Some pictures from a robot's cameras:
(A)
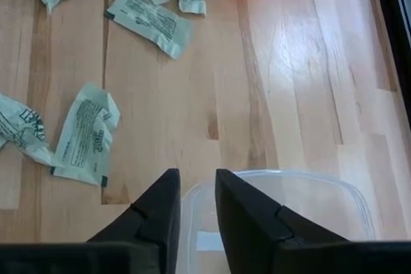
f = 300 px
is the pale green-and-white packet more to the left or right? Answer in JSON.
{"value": "left"}
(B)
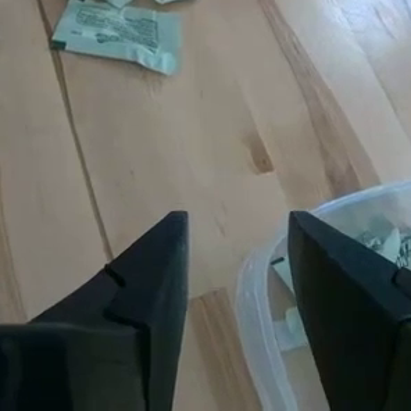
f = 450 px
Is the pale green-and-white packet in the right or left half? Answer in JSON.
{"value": "left"}
